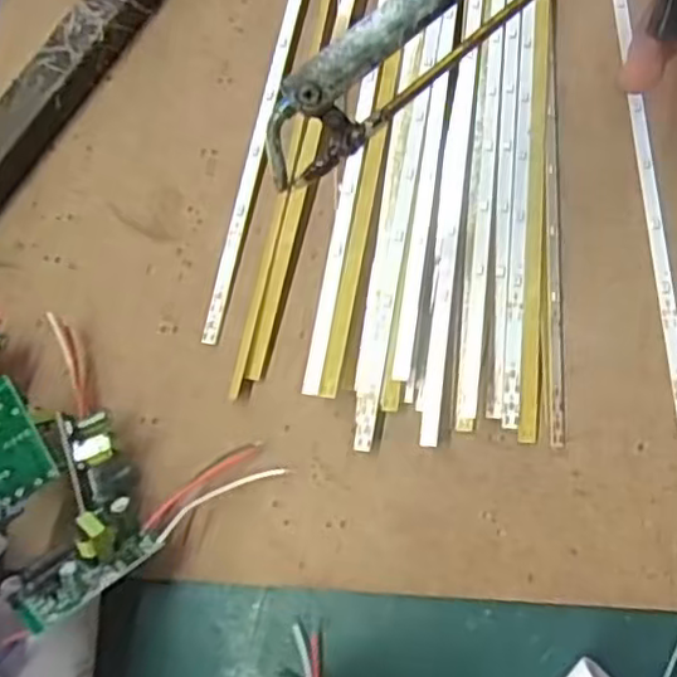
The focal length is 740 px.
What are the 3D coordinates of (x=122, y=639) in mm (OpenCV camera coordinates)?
(-70, 102, 334)

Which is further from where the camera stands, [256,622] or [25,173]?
[25,173]

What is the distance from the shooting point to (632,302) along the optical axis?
0.264 m

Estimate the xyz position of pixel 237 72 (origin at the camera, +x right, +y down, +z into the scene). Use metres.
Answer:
(-0.043, -0.116, 0.325)

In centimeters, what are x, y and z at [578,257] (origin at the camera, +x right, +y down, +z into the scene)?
(9.1, -3.0, 27.0)

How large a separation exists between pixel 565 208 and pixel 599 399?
0.072 m

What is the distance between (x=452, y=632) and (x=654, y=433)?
3.68 inches

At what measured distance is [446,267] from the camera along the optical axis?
11.02 inches

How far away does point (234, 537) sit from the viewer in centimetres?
29.5

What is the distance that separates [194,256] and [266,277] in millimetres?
35

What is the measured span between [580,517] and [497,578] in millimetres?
33

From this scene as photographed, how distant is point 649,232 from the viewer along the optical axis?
0.266 meters

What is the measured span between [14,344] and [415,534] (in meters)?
0.169

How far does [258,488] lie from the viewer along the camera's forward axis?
0.294 meters

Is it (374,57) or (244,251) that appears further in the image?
(244,251)

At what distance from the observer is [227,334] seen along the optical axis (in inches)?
12.15

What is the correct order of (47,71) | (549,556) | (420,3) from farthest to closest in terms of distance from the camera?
1. (47,71)
2. (549,556)
3. (420,3)

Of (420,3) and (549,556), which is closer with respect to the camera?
(420,3)

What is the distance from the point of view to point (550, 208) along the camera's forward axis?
27.4 cm

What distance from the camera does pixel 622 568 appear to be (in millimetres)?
255

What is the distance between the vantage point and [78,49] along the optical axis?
0.330 metres

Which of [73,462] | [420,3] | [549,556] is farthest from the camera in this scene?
[73,462]

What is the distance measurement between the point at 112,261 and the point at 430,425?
0.145 m
